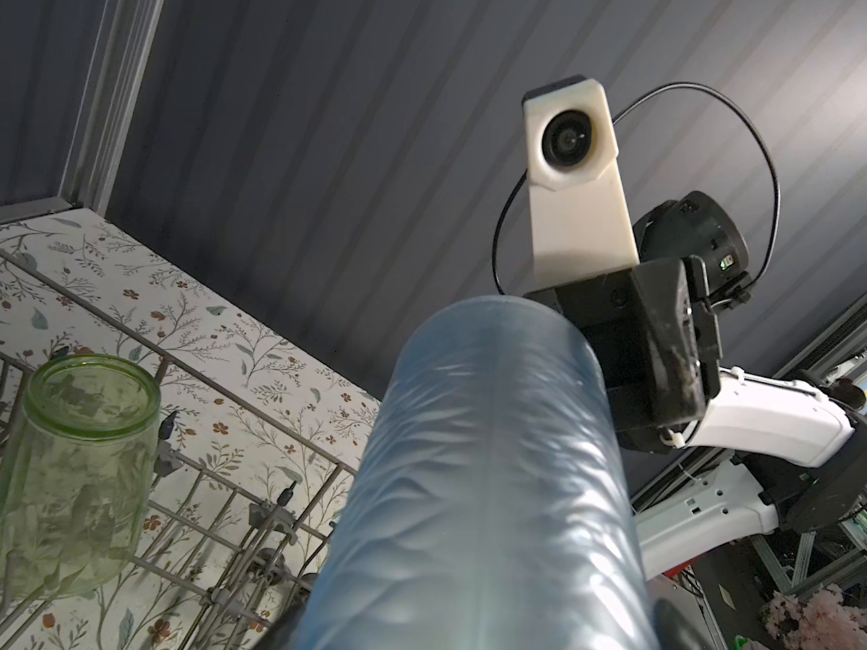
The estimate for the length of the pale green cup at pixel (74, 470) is 15.2 centimeters.
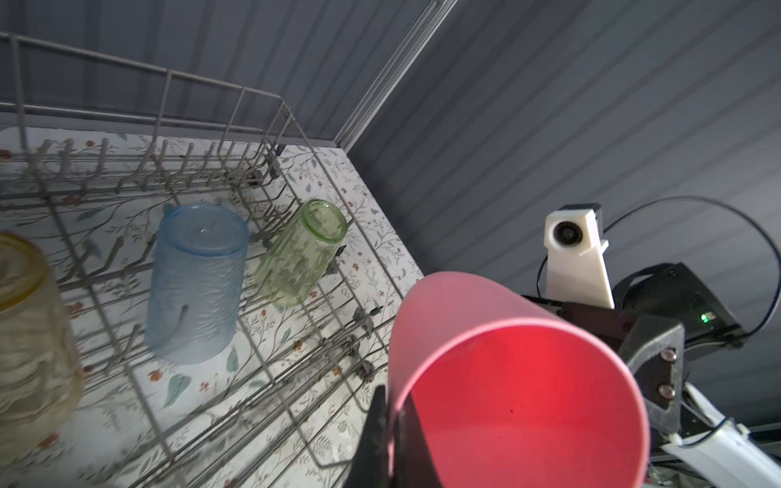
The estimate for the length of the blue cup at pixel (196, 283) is 15.6 centimeters.
